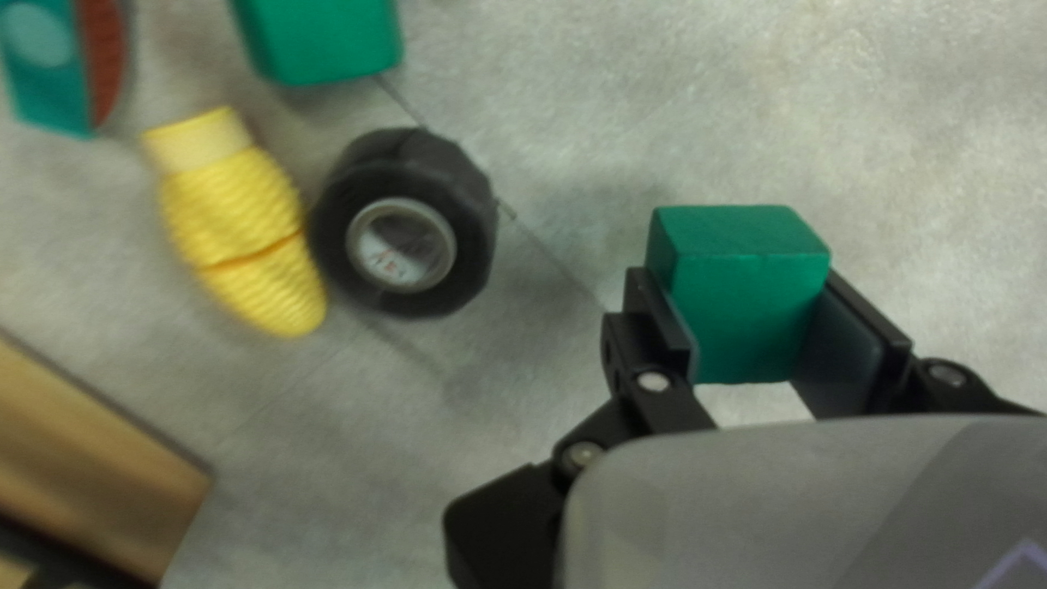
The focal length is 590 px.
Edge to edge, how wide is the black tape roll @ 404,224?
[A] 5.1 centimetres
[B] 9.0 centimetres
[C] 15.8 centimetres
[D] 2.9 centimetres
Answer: [A] 5.1 centimetres
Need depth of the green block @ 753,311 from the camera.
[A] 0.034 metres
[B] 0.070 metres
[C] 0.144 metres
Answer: [C] 0.144 metres
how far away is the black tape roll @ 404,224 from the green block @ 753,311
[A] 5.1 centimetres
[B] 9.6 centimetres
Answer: [B] 9.6 centimetres
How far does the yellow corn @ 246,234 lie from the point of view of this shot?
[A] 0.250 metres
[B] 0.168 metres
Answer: [B] 0.168 metres
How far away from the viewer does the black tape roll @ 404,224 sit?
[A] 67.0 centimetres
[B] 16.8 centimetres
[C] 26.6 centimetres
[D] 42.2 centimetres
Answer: [B] 16.8 centimetres
